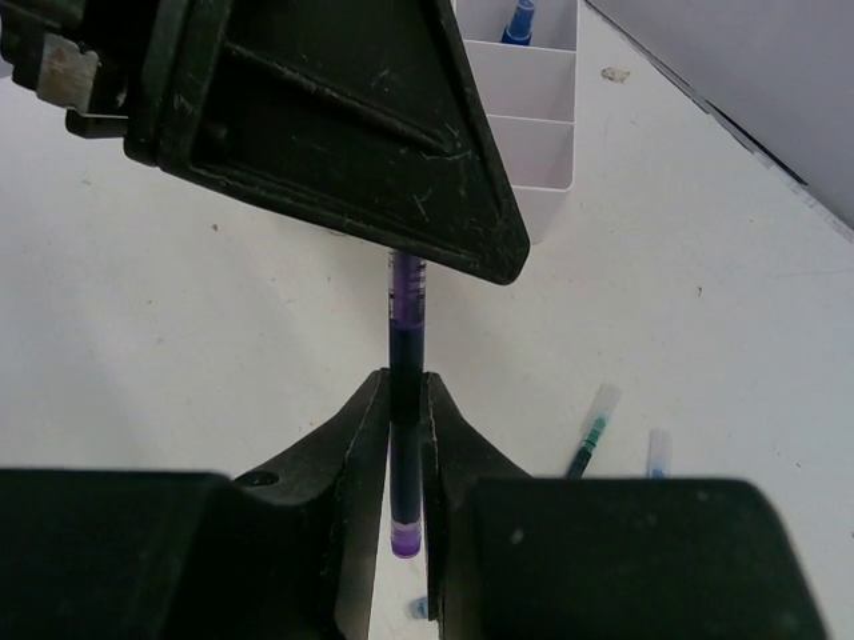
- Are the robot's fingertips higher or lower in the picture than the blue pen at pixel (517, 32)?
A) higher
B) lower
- B) lower
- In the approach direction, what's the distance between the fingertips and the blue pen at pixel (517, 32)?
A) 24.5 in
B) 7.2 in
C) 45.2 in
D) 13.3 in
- D) 13.3 in
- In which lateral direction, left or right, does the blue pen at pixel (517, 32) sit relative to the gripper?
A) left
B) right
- B) right
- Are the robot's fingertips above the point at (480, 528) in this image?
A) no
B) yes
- B) yes
